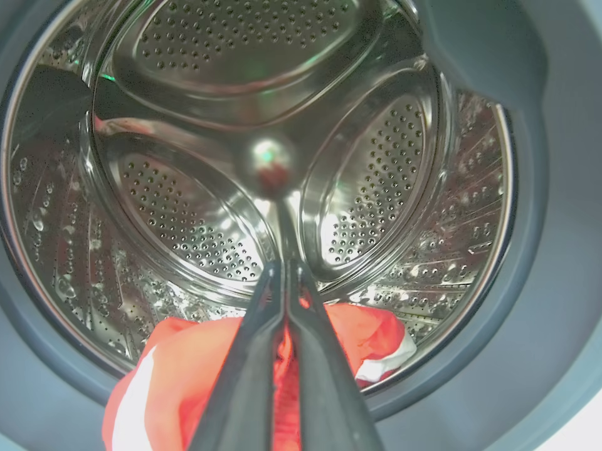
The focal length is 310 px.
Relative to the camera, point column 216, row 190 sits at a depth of 44 centimeters.
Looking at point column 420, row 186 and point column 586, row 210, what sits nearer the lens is point column 586, row 210.
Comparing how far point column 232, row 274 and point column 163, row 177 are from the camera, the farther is point column 232, row 274.
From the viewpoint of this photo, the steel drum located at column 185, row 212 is 45 centimeters away.
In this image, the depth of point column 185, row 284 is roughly 46 centimeters.
